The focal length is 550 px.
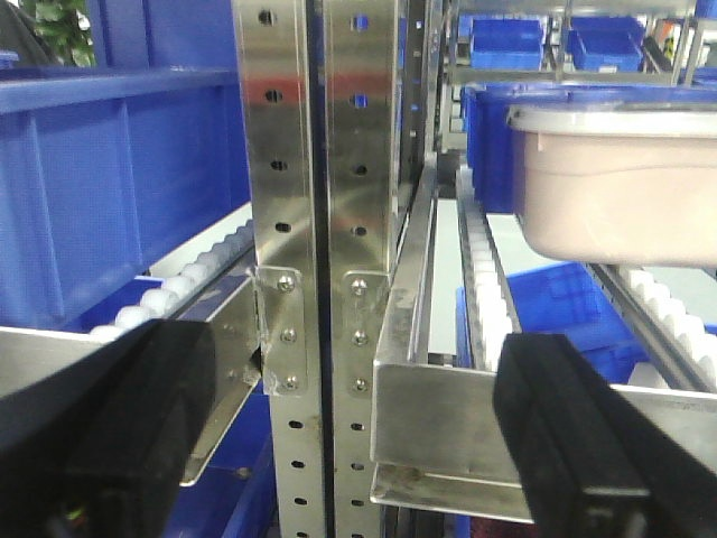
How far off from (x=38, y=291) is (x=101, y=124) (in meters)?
0.130

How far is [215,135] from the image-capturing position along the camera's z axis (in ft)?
1.972

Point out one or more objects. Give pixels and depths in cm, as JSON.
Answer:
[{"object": "perforated steel posts", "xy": [342, 213], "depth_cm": 40.1}, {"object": "white bin", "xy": [616, 179], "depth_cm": 52.9}]

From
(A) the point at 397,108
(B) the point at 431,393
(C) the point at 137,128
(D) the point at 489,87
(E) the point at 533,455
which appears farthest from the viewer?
(D) the point at 489,87

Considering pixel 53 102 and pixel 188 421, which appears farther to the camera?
pixel 53 102

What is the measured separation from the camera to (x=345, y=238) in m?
0.411

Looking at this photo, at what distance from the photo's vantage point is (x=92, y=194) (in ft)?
1.372

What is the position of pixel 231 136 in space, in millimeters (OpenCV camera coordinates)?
(-132, -123, 637)

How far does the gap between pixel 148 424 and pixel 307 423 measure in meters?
0.407

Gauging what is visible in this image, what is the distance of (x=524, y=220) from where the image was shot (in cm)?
58.5

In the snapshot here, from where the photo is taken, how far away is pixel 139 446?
77 mm

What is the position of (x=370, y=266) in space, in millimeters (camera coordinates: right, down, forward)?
(18, 18, 415)

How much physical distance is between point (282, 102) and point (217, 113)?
0.254 meters

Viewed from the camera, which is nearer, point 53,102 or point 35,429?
point 35,429

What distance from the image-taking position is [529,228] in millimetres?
576

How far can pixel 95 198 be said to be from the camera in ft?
1.389

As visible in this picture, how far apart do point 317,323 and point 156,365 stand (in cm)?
36.0

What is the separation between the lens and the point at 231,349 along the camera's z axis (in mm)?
415
